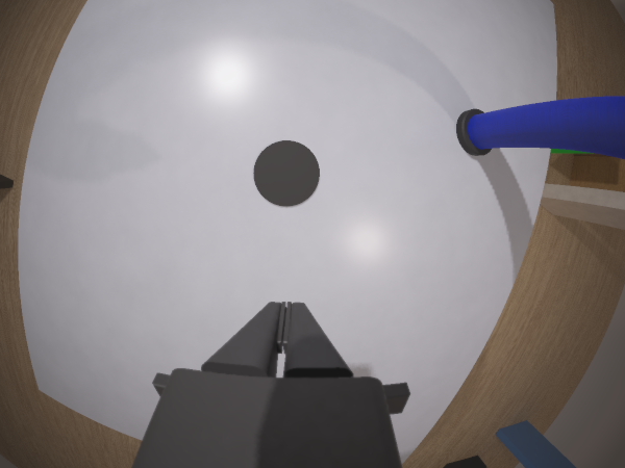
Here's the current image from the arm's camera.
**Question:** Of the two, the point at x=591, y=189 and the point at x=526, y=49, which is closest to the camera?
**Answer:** the point at x=526, y=49

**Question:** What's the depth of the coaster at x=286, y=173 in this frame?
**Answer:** 40.0 centimeters

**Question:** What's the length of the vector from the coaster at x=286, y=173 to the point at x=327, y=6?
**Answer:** 30.5 centimeters

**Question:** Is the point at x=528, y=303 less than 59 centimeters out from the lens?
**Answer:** no

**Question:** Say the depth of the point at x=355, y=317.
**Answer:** 47.1 centimeters

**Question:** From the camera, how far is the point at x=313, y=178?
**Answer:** 40.8 centimeters

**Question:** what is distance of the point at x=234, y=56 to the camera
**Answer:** 35.4 centimeters

